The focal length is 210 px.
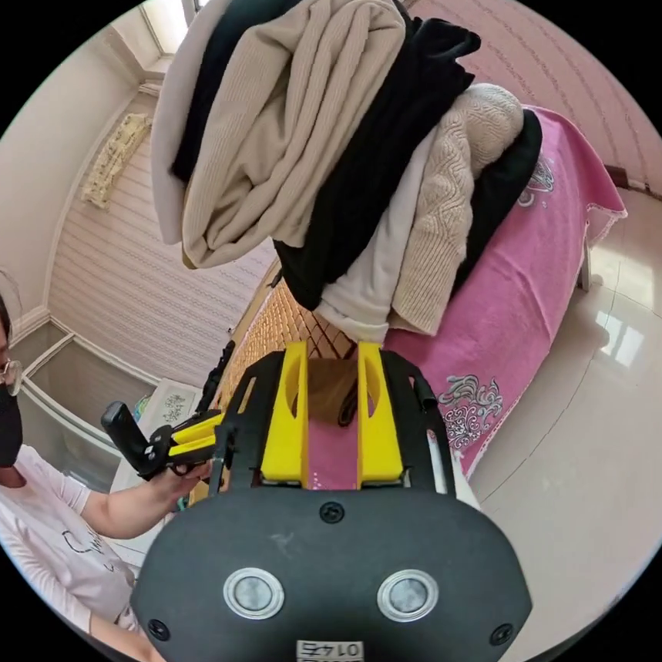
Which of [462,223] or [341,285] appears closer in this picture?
[462,223]

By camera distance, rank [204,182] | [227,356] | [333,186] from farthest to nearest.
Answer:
1. [227,356]
2. [333,186]
3. [204,182]

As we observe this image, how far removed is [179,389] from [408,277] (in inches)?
108.70

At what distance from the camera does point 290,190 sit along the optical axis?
145 mm

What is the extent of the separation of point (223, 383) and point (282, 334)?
935 millimetres

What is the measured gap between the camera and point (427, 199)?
0.478 feet

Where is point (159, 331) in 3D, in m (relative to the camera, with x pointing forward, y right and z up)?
(1.961, -1.914, 0.015)

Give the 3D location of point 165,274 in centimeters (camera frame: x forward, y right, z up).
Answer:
(178.8, -168.7, 59.2)

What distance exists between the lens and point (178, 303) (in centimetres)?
194.0

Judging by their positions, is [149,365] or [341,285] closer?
[341,285]

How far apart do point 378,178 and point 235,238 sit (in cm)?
13.0

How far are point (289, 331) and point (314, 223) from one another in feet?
1.189

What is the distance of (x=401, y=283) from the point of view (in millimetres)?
174

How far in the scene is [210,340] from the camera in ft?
7.190

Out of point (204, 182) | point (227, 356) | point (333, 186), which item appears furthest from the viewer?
point (227, 356)

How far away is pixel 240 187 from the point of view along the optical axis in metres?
0.147

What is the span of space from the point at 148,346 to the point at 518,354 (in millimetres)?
2924

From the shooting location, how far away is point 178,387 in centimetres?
212.3

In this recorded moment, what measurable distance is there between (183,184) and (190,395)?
2.629 meters

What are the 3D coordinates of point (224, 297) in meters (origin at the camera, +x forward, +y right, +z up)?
(2.078, -1.105, 0.360)

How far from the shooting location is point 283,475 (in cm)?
5.6

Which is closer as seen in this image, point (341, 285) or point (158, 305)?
point (341, 285)

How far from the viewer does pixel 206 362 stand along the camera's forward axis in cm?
226.2
